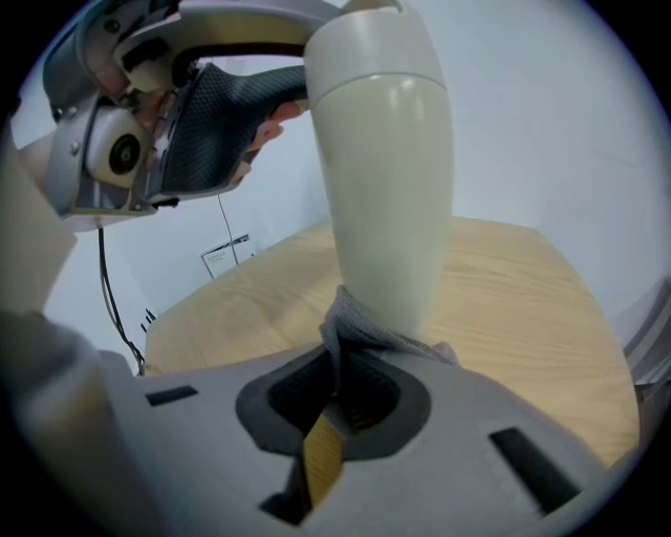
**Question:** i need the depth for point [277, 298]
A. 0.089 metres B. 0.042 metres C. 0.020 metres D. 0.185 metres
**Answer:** D

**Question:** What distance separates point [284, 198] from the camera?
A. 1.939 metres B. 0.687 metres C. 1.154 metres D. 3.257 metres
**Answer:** B

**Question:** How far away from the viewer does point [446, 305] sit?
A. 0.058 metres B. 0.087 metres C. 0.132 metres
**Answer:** C

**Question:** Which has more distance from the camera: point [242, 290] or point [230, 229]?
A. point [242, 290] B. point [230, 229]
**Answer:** B

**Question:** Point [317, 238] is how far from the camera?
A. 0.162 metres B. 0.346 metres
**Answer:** B

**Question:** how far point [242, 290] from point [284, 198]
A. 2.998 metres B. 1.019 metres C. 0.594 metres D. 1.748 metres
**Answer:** C

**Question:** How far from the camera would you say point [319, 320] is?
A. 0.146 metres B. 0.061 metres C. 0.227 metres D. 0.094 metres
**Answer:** A

